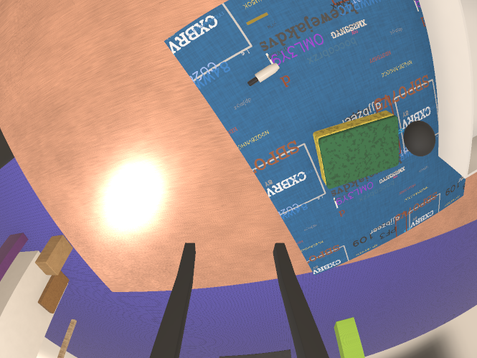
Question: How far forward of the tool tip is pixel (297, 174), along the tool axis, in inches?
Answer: 5.8 in

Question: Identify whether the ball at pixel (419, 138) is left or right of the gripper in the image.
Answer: right

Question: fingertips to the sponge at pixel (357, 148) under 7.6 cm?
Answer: nope

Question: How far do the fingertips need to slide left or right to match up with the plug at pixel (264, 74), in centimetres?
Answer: right: 3.3 cm

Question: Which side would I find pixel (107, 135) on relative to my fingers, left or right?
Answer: left

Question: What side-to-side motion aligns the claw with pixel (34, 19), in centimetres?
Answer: left: 23.1 cm

